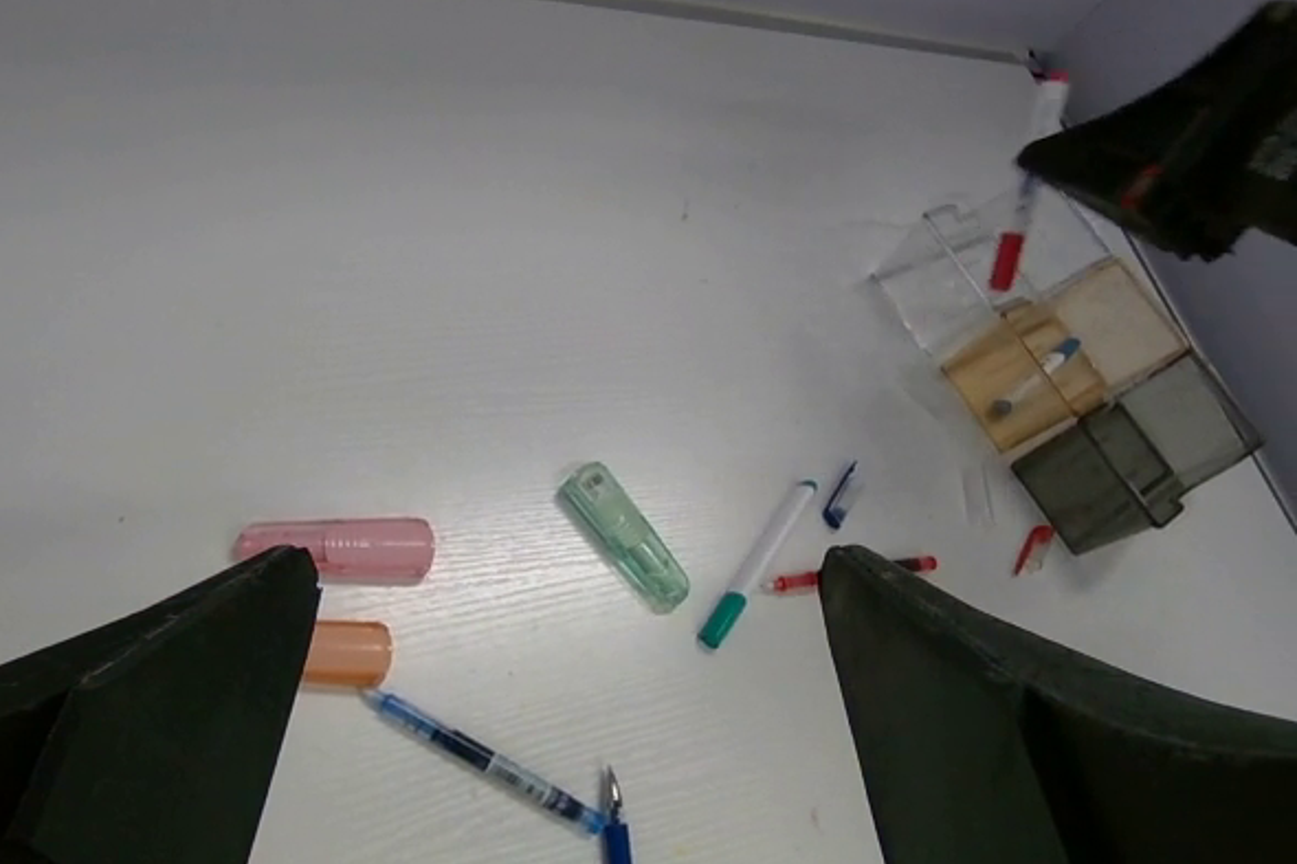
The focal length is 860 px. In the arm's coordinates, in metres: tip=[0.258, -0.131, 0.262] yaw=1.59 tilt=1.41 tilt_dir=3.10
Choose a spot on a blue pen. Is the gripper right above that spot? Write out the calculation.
Blue pen: at (616, 838)
Going straight down, the gripper lands at: (380, 783)
Gap right in the image ≈ 0.102 m
Gap up in the image ≈ -0.018 m
Image right, in the arm's axes = (cos(yaw), sin(yaw)) = (cos(1.59), sin(1.59)) = (-0.019, 1.000)
Image up, in the arm's axes = (-sin(yaw), cos(yaw)) = (-1.000, -0.019)
Move = gap right × image right + gap up × image up = 0.102 × (-0.019, 1.000) + (-0.018) × (-1.000, -0.019) = (0.016, 0.102) m
New position = tip + move = (0.258, -0.131) + (0.016, 0.102) = (0.274, -0.029) m
Length of the move = √(0.016² + 0.102²) = 0.103 m
Lined up (within 0.02 m)? 0.103 ≥ 0.02, so no
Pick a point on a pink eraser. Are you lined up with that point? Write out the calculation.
Pink eraser: at (366, 548)
Going straight down, the gripper lands at: (380, 783)
Gap right in the image ≈ -0.019 m
Gap up in the image ≈ 0.095 m
Image right, in the arm's axes = (cos(yaw), sin(yaw)) = (cos(1.59), sin(1.59)) = (-0.019, 1.000)
Image up, in the arm's axes = (-sin(yaw), cos(yaw)) = (-1.000, -0.019)
Move = gap right × image right + gap up × image up = -0.019 × (-0.019, 1.000) + 0.095 × (-1.000, -0.019) = (-0.095, -0.021) m
New position = tip + move = (0.258, -0.131) + (-0.095, -0.021) = (0.163, -0.152) m
Length of the move = √((-0.095)² + (-0.021)²) = 0.097 m
Lined up (within 0.02 m)? 0.097 ≥ 0.02, so no
